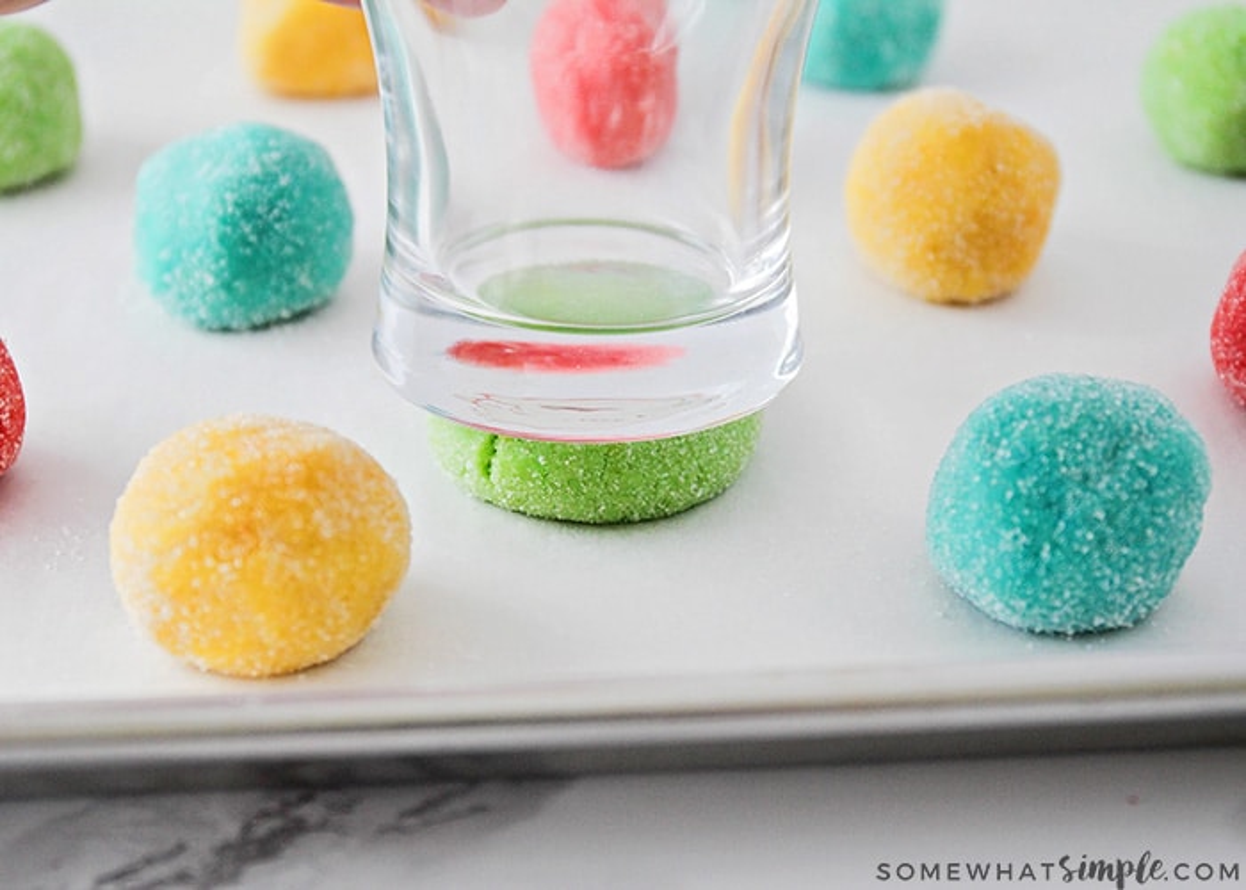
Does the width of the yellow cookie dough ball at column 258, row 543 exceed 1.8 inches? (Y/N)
N.
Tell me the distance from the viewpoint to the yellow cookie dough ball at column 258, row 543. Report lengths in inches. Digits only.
12.2
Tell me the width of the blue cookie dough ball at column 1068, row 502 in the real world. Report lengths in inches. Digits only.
1.4
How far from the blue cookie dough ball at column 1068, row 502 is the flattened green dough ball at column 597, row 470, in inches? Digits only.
2.4
